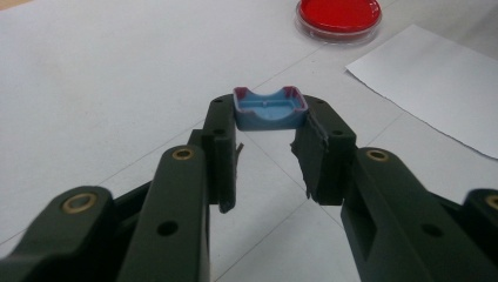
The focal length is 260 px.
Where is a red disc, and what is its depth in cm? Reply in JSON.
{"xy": [336, 15], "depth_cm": 23.5}
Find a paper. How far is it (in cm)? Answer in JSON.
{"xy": [435, 76], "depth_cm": 20.2}
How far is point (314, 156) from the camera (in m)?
0.090
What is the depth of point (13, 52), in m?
0.241
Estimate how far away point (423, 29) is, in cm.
23.9
